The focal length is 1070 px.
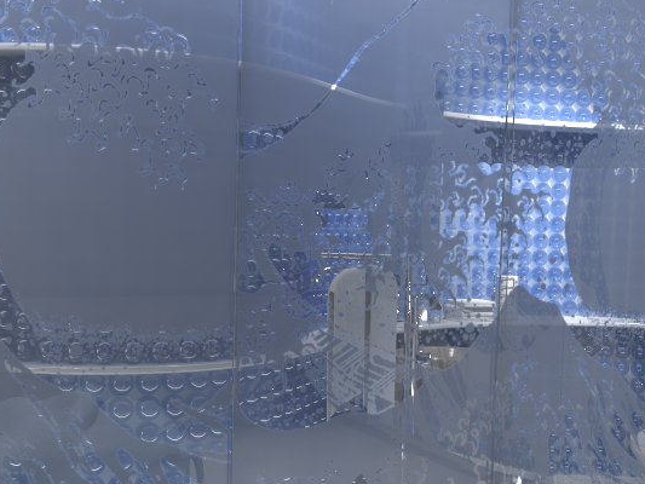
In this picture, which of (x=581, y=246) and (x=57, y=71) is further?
(x=581, y=246)

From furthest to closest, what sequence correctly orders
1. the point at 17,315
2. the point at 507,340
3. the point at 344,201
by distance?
the point at 507,340, the point at 344,201, the point at 17,315

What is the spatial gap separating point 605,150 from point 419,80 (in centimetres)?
87

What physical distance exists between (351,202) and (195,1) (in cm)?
84

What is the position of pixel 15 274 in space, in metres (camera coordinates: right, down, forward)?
(-0.93, 0.10, 3.32)

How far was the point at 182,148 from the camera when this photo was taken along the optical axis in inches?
139

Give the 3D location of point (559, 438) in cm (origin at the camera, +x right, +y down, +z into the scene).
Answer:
(94, 78, 417)

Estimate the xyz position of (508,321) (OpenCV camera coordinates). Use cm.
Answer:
(71, 30, 404)

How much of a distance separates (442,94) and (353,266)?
0.71 metres

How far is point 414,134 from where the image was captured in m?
3.87

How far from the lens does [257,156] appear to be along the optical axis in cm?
361

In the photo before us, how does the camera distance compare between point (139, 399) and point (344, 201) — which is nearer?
point (139, 399)

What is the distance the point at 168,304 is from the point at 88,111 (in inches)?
25.7

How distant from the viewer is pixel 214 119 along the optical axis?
3572 millimetres

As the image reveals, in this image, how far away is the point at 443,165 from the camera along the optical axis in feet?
12.9

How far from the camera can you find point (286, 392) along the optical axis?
12.1ft

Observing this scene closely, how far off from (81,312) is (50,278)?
0.47ft

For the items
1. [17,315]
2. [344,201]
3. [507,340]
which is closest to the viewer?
[17,315]

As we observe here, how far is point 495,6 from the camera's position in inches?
157

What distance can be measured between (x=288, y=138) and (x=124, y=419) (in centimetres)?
107

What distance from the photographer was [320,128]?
3709mm

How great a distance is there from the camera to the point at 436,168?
3910 mm

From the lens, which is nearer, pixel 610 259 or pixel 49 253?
pixel 49 253
